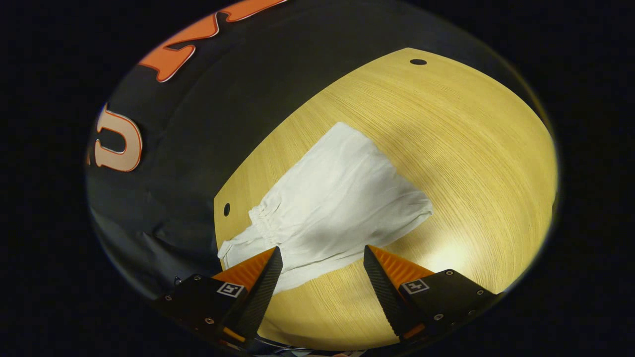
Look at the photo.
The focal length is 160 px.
Measure how far the spot at pixel (x=422, y=258) and the trousers at (x=338, y=208) are from each other.
Answer: 153 mm
Measure how far the gathered elastic waist at (x=262, y=220) and the spot at pixel (x=296, y=80) are from each other.
Answer: 445 mm
Measure how far the spot at pixel (x=216, y=99) and the spot at pixel (x=302, y=250) are from each other.
Answer: 470 mm
Measure how far the spot at pixel (x=286, y=263) and the spot at pixel (x=356, y=196) are from each other.
Answer: 198 mm
The trousers at (x=338, y=208) nearer to the lens than the gathered elastic waist at (x=262, y=220)?
Answer: yes
